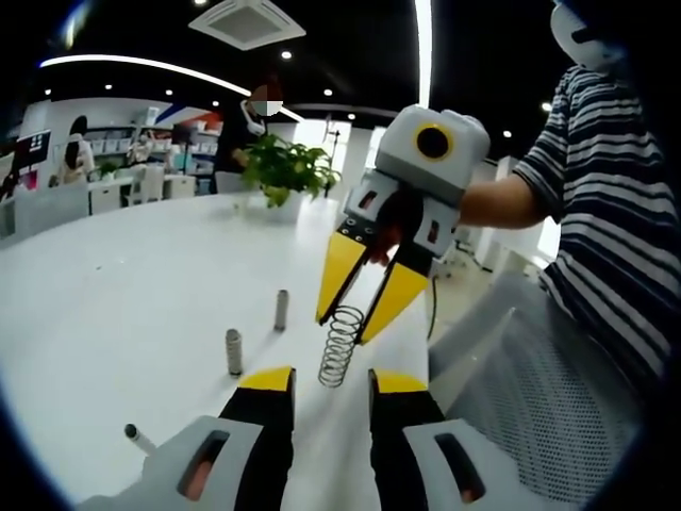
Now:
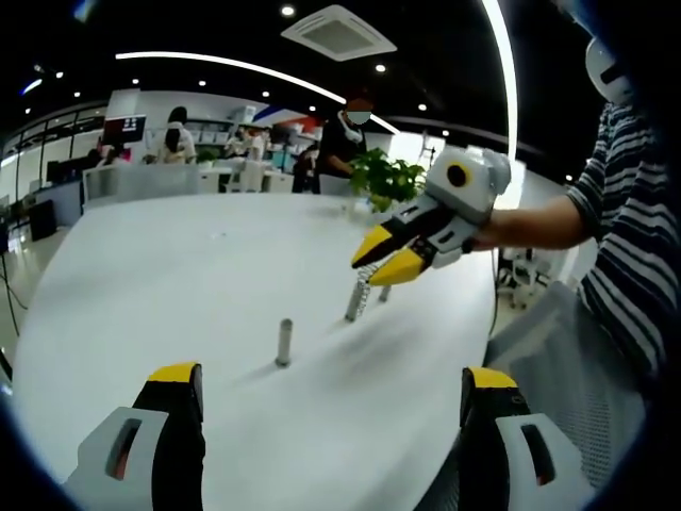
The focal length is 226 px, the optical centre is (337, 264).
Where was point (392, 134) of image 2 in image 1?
[296, 123]
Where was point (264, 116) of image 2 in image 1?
[166, 117]
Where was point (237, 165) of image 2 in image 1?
[137, 173]
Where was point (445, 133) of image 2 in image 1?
[351, 117]
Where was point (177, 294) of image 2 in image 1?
[54, 368]
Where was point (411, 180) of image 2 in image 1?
[310, 165]
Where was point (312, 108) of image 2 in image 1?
[215, 103]
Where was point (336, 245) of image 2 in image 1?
[224, 256]
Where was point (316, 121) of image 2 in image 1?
[219, 117]
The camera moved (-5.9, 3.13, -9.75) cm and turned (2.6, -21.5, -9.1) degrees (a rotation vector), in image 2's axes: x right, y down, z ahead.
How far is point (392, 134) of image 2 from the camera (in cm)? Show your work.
Same point in image 1: (296, 123)
Lens distortion: too large to triangulate
Depth by eye ≈ 506.6 cm
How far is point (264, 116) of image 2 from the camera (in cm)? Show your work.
Same point in image 1: (166, 117)
Lens distortion: too large to triangulate
Depth by eye ≈ 443.1 cm
